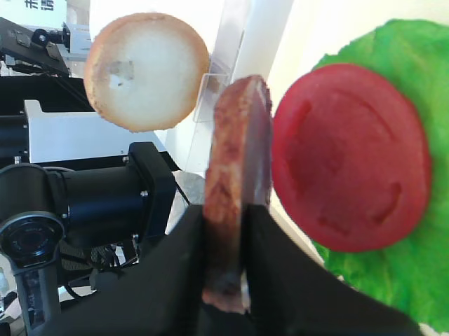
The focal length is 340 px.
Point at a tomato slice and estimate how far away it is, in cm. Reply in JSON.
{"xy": [351, 157], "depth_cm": 14.6}
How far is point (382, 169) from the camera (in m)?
0.14
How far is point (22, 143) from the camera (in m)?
0.87
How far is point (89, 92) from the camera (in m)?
0.24
